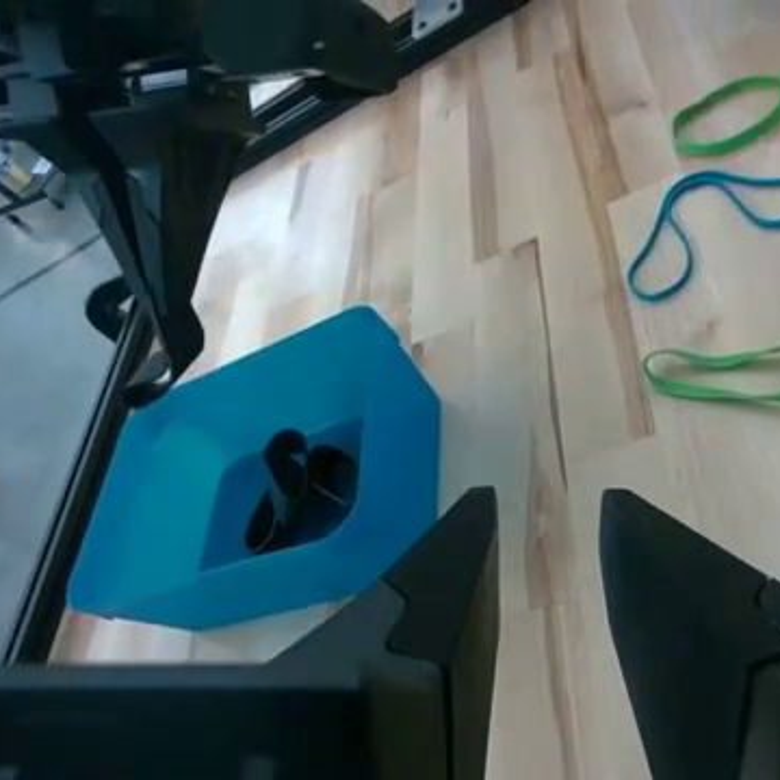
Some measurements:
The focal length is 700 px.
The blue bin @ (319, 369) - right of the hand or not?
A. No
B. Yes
A
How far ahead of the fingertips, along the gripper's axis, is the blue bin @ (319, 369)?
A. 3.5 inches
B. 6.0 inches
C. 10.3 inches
C
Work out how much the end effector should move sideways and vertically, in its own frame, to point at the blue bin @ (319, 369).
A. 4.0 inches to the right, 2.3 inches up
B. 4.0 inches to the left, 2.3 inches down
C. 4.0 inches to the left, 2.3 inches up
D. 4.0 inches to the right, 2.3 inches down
B
